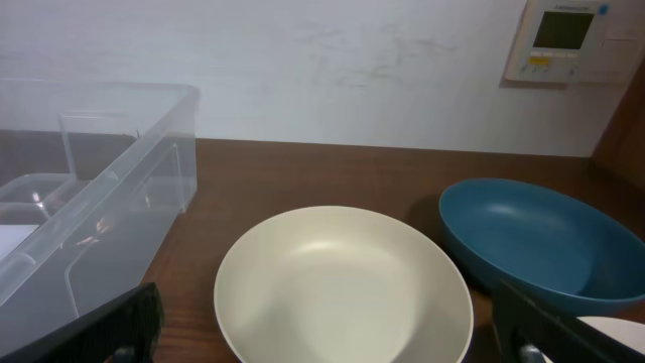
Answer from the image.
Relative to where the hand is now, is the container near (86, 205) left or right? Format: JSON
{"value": "left"}
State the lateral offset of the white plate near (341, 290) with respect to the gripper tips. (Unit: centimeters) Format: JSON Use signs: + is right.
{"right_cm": 2.0}
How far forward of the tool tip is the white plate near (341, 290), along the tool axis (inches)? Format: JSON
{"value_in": 6.7}
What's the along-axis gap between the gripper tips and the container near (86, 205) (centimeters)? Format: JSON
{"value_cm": 9.5}
